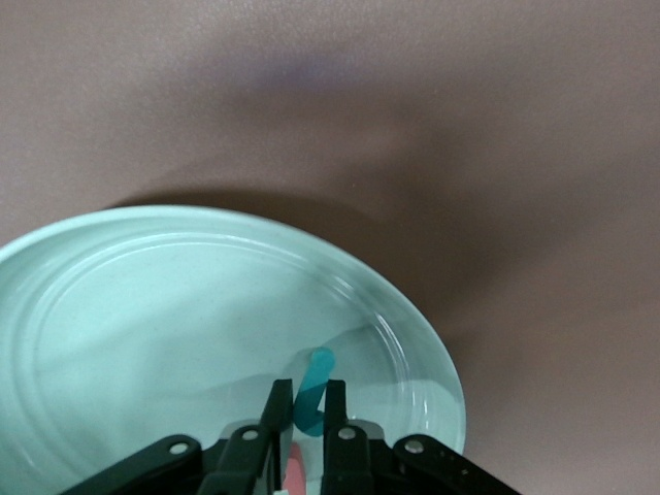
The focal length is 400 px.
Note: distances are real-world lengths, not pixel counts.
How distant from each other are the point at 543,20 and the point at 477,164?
46 mm

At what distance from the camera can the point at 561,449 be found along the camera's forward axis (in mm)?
195

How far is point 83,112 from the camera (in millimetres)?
129

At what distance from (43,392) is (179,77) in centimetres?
14.2

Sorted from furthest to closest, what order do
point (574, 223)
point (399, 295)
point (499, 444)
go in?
point (499, 444)
point (574, 223)
point (399, 295)

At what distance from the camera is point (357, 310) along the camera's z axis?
5.87 inches

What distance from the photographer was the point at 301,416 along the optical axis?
0.479 ft

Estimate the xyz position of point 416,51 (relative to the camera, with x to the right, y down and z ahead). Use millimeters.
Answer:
(25, -62, 122)

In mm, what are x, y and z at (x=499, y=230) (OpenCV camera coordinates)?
(61, -8, 147)

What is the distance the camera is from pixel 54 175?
137mm

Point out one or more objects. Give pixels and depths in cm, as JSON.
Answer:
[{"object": "green plate", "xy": [156, 310], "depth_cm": 15.4}]

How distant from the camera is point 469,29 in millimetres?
120

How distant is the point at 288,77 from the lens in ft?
0.410

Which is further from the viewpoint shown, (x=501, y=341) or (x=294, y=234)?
(x=501, y=341)

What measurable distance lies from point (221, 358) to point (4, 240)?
0.091 m

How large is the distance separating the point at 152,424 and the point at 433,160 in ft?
0.539

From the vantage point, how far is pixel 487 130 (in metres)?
0.132

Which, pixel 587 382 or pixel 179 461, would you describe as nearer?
pixel 179 461
